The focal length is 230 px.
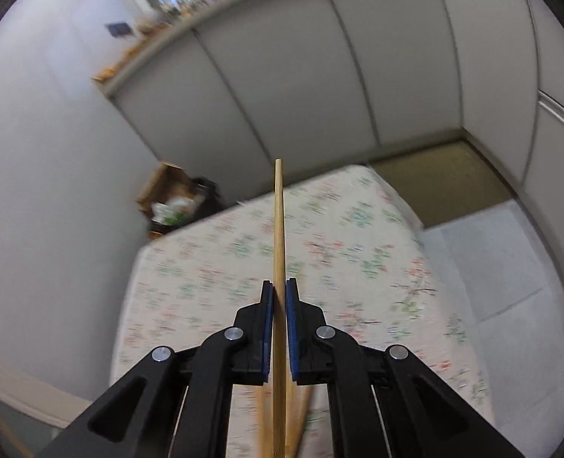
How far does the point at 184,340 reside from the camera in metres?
0.327

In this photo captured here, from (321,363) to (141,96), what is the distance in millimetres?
899

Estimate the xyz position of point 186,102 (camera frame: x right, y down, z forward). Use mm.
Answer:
(-320, -425, 656)

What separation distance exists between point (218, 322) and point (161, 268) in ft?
0.746

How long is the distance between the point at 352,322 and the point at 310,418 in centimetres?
12.7

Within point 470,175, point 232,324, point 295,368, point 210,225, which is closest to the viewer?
point 295,368

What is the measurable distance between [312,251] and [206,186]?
0.467 meters

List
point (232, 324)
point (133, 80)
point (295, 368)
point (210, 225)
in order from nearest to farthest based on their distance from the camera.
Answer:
point (295, 368), point (232, 324), point (210, 225), point (133, 80)

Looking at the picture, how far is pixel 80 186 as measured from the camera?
47.0 cm

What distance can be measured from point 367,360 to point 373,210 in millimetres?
296

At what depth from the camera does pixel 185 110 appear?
26.61 inches

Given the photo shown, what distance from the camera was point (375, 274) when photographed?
0.276 metres

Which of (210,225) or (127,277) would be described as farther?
(127,277)

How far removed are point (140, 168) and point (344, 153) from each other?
757mm

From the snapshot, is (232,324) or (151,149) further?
(151,149)

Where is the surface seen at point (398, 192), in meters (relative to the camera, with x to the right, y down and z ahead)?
(0.406, -0.128, 0.734)

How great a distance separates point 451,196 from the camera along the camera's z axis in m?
0.622

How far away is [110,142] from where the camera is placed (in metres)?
0.593

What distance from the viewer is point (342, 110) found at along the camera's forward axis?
2.272 ft

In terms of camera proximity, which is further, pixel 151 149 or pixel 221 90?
pixel 151 149

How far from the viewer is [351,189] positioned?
0.374 m

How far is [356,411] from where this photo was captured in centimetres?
4.4

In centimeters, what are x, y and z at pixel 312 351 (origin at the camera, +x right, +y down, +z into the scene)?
(1.1, 4.3, 7.3)
